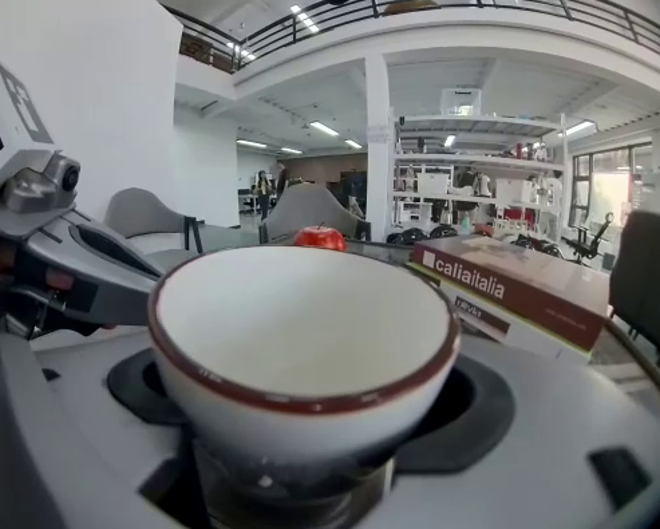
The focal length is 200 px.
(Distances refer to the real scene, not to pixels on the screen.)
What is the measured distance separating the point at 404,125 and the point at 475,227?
1.42 metres

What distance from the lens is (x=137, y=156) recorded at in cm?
72.1

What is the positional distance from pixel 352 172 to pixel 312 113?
217.5cm

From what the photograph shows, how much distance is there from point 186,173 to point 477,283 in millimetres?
4925

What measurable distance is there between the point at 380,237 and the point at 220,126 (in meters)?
4.52

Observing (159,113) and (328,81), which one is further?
(328,81)

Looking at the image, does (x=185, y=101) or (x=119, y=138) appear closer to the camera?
(x=119, y=138)

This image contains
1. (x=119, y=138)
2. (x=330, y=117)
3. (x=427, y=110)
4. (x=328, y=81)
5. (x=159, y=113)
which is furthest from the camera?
(x=330, y=117)

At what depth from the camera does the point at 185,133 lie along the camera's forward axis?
300.9 cm

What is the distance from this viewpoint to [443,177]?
1887mm

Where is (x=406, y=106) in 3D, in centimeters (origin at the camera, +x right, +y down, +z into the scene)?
(174.8, -322.6, 342.1)

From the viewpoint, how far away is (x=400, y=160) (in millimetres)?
2071

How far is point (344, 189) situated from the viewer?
103.39 inches

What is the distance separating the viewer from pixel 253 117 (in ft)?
13.06

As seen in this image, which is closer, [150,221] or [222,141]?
[150,221]

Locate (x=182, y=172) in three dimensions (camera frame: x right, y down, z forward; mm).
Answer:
(-3122, -1895, 3300)

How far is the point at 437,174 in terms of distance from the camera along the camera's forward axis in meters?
1.91

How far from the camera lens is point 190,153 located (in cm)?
329.9

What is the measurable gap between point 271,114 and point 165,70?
3792mm

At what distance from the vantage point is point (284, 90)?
278.5cm

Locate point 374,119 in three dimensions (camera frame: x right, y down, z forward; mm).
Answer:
(541, -1562, 1885)

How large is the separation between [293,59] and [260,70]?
0.59 metres

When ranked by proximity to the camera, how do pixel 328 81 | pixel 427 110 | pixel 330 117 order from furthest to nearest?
pixel 330 117
pixel 427 110
pixel 328 81
